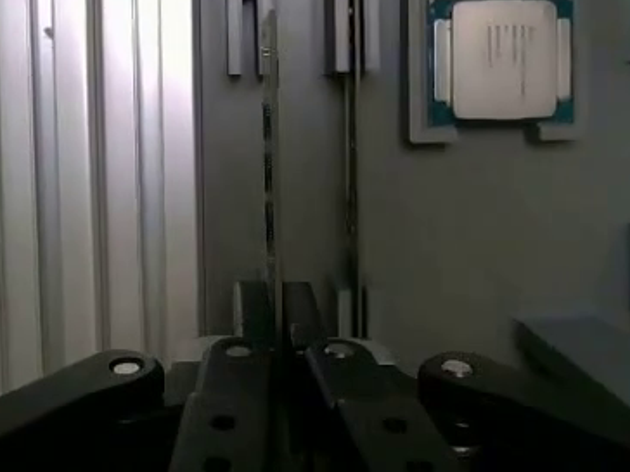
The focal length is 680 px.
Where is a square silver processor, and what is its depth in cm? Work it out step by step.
Position in the image: (502, 51)
Edges: (435, 59), (572, 59)
Size in the image = 572 - 435 = 137 px
Actual size ~ 4.9 cm
Depth = focal length * actual size / size in the image = 680 * 4.9 / 137 = 24.3 cm
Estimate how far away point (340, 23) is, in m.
0.229
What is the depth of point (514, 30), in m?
0.239
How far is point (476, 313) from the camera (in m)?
0.257
